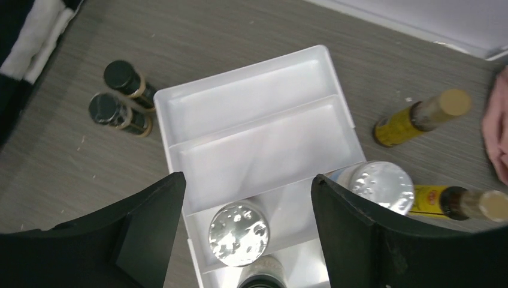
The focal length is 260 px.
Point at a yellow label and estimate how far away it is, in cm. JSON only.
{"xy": [396, 130], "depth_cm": 32.8}
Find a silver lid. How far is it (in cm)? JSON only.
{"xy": [238, 232], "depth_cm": 23.8}
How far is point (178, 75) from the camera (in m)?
0.435
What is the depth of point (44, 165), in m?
0.425
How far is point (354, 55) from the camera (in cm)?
41.9
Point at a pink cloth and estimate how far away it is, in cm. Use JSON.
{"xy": [494, 123], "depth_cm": 38.0}
